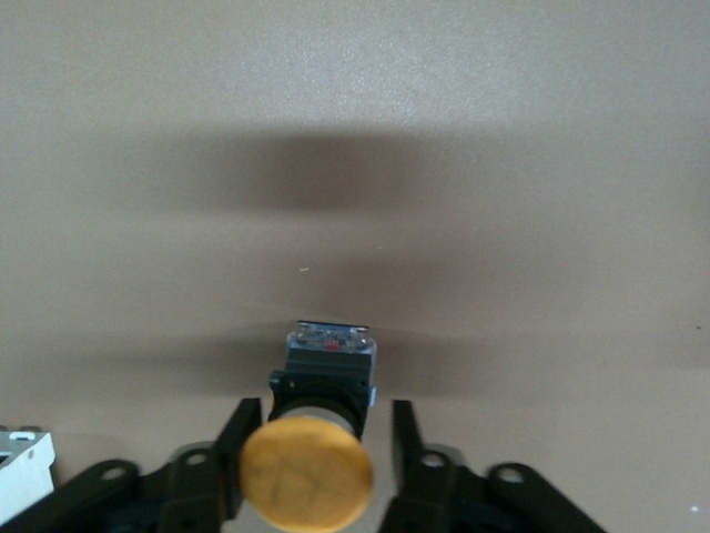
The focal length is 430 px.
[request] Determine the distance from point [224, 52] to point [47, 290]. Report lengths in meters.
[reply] Looks like 0.128 m.
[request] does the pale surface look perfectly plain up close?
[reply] not quite, it has a fine speckled grain that shows up where the light hits it.
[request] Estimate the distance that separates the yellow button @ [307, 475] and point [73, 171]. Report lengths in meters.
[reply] Just about 0.149 m.
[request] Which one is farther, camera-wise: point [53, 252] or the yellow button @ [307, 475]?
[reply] I'd go with point [53, 252].
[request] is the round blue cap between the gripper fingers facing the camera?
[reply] there's a round cap facing the camera between the fingers, but it's yellow, not blue.
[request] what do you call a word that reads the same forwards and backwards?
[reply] it's called a palindrome, like 'level'.
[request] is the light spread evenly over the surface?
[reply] no, there's a brighter glare near the top and soft dark shadows across the middle.
